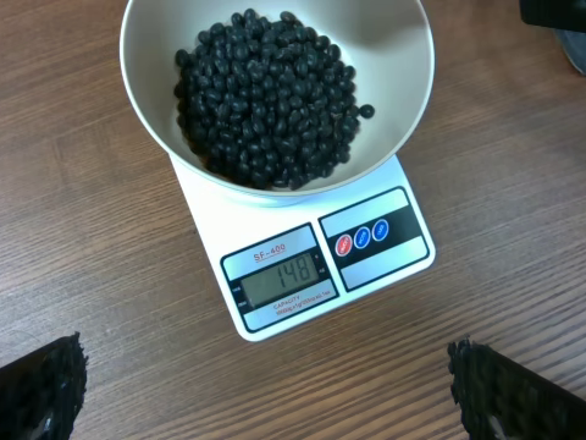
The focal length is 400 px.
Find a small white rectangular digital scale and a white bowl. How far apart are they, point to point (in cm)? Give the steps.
Small white rectangular digital scale: pixel (305, 256), depth ≈ 27.4 cm
White bowl: pixel (379, 28), depth ≈ 25.2 cm
Offset across the image ≈ 15.4 cm
Depth offset = 27.4 - 25.2 = 2.2 cm
Total distance = √(offset across the image² + depth offset²) = √(15.4² + 2.2²) = 15.6 cm
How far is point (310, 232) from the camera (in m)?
0.275
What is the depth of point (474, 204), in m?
0.311
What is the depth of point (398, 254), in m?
0.281
